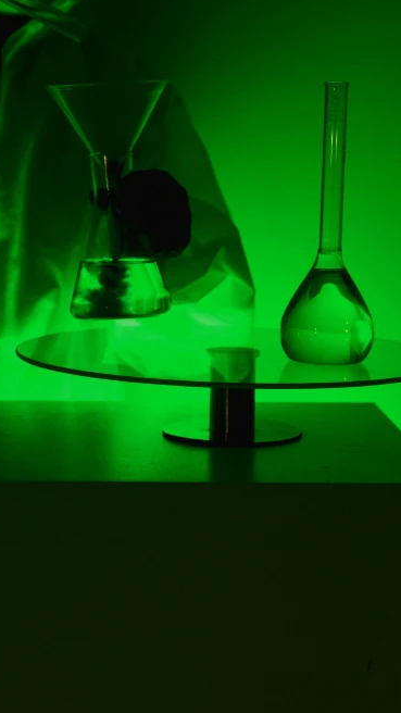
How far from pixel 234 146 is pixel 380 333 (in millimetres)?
331

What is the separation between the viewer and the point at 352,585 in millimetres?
946

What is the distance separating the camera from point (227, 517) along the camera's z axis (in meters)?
0.94

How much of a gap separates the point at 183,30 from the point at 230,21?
7 centimetres

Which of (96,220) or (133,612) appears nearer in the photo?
(133,612)

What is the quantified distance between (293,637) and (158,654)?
0.13 m

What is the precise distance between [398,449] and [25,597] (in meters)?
0.42

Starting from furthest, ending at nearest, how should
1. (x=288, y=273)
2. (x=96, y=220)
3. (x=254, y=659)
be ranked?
(x=288, y=273), (x=96, y=220), (x=254, y=659)

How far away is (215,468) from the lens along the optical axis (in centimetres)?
98

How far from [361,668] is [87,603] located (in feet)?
0.87

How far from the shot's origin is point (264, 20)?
4.42 ft

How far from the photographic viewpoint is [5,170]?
137 centimetres

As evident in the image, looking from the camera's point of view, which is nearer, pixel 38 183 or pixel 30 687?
pixel 30 687

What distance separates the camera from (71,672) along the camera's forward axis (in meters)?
0.95

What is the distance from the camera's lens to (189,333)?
1.29m

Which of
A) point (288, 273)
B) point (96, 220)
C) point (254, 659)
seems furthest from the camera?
point (288, 273)

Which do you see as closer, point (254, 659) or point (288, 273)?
point (254, 659)

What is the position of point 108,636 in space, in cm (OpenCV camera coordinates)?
(-9, 26, 95)

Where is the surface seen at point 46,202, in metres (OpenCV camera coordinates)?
(-0.21, -0.21, 1.38)

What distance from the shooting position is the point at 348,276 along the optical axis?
3.42 feet

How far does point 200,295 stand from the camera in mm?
1404

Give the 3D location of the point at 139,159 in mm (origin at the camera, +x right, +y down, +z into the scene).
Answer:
(-84, -274, 1376)

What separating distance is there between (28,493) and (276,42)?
740mm
